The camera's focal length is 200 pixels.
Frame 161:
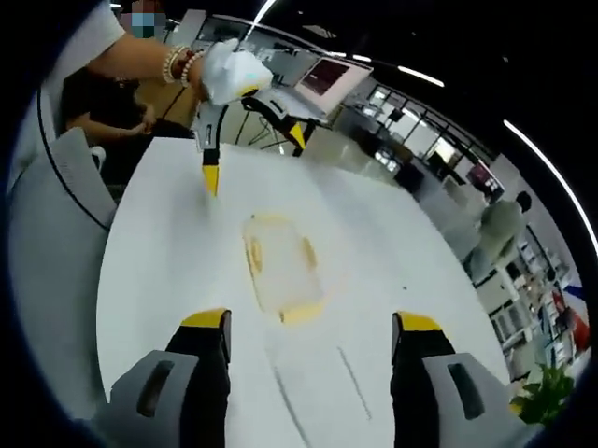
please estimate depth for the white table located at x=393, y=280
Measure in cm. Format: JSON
{"value_cm": 42.3}
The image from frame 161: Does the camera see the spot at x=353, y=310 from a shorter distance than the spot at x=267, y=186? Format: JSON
{"value": true}
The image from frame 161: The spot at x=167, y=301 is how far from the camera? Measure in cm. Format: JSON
{"value_cm": 19.3}
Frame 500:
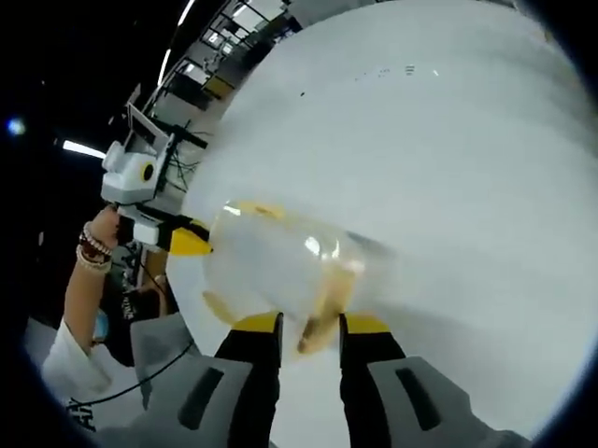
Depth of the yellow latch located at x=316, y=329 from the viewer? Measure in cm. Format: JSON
{"value_cm": 11.3}
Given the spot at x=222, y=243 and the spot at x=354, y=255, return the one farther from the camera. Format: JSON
{"value": "spot at x=222, y=243"}
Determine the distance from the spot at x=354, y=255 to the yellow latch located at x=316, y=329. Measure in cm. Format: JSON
{"value_cm": 9.0}
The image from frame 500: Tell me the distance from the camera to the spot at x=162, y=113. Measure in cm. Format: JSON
{"value_cm": 385.0}
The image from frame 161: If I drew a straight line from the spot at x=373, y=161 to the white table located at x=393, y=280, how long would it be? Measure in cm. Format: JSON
{"value_cm": 448.4}
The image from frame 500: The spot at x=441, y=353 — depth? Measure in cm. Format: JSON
{"value_cm": 10.7}
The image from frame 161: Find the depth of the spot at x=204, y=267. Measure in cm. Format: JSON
{"value_cm": 25.3}
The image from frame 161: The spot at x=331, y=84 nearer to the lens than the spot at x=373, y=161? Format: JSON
{"value": true}
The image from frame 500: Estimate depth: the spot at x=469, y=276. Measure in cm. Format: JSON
{"value_cm": 11.2}
